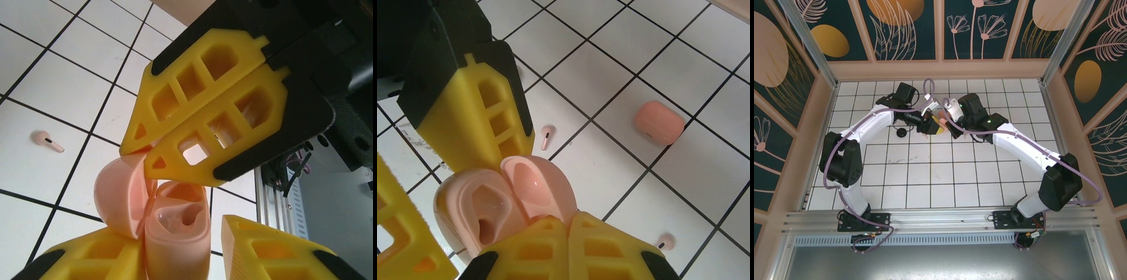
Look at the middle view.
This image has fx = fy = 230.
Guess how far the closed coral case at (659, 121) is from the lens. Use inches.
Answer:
Approx. 11.5in.
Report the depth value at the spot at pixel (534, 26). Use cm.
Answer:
Approx. 38.0cm.
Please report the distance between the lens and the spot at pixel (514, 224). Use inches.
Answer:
Approx. 3.3in.
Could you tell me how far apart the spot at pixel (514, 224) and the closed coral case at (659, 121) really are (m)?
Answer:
Approx. 0.257m.
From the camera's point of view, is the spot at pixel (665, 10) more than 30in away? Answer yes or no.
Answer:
No.
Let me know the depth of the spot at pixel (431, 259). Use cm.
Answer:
Approx. 6.6cm.
